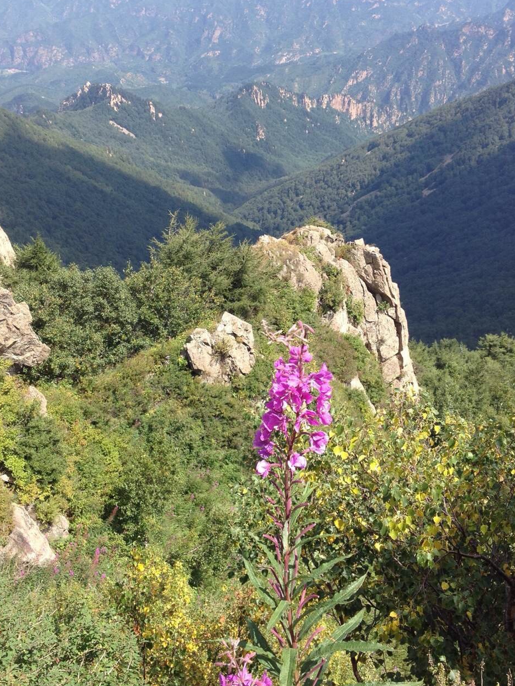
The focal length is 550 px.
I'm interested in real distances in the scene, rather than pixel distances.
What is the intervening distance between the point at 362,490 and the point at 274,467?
402 cm

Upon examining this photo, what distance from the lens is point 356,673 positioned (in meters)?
6.69

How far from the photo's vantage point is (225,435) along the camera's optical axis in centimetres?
2141

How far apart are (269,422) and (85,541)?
14172mm

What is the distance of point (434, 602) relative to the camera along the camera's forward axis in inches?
252

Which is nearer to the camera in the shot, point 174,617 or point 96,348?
point 174,617

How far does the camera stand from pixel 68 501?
16488 millimetres

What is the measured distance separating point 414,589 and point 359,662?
10.2ft

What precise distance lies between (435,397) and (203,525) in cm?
2752

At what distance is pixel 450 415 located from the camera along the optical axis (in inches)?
320

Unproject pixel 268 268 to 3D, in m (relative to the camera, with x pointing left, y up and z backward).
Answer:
(-0.59, 4.06, -29.94)

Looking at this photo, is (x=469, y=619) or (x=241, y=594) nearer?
(x=469, y=619)

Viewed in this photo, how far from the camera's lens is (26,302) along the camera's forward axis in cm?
2423

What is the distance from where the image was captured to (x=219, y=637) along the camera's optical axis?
9462mm

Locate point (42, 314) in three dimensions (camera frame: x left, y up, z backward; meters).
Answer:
(9.45, 1.27, -24.57)

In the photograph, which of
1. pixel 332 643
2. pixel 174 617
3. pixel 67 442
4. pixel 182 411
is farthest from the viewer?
pixel 182 411

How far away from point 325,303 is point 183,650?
23.7 meters

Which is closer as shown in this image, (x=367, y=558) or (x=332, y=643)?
(x=332, y=643)

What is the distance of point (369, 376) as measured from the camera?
30.1 meters

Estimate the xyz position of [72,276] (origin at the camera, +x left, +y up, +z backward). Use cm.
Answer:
(900, 327, -2711)

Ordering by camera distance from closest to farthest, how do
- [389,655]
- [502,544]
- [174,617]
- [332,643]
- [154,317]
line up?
[332,643]
[502,544]
[389,655]
[174,617]
[154,317]

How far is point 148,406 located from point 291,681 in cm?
1882

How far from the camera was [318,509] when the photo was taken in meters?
7.28
